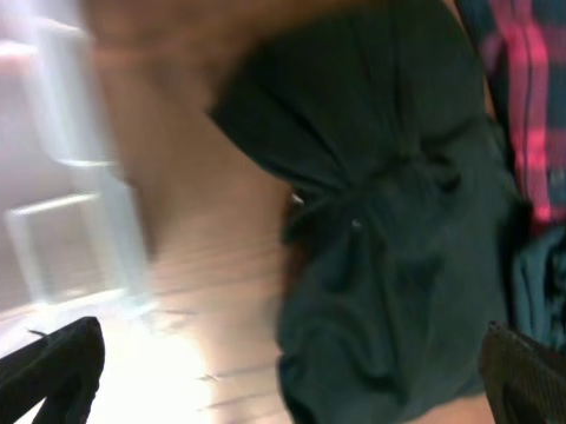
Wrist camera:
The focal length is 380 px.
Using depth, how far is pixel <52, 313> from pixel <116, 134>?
approximately 130 mm

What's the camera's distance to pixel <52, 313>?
approximately 262 mm

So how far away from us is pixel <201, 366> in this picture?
approximately 283 mm

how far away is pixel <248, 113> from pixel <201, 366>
approximately 189 mm

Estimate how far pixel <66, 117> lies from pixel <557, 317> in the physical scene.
approximately 399 mm

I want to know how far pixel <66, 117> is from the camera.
approximately 259 mm

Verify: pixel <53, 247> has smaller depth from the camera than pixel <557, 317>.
yes

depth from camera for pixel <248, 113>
approximately 277 mm

